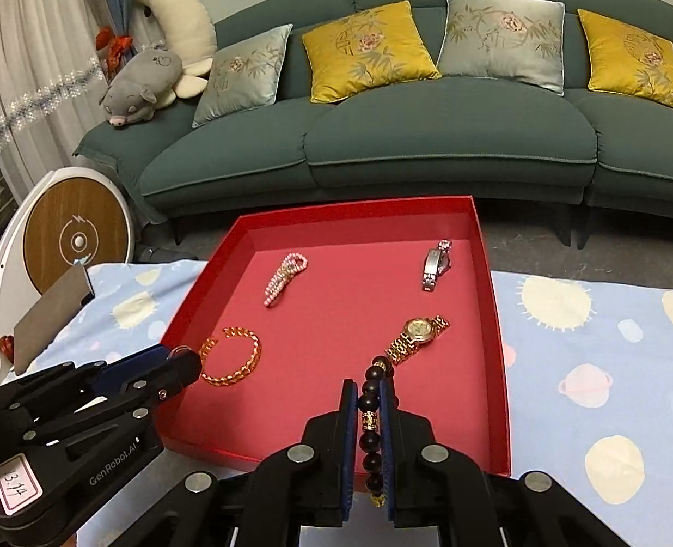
Prompt: Is the red tray at <498, 362> less than 40 centimetres out from the lens? Yes or no?
Response: Yes

Prompt: Work out how far pixel <439, 238> is from the camera's viewpoint. A rough figure will do. Write numbers in words.
Response: Thirty-two centimetres

Prompt: From the camera's viewpoint, is pixel <179, 174> closer in than pixel <185, 62>? Yes or no?
Response: Yes

Prompt: Estimate how far from the lens pixel <617, 502> is. A rough figure will do. Write numbers in words.
Response: Eleven centimetres

Prompt: Camera distance of pixel <595, 162>? A rough figure will do. Write numbers in words.
Response: Fifty-six centimetres

Prompt: Of the two, pixel <243, 82> and pixel <251, 344>, which is closest to the camera?
Response: Pixel <251, 344>

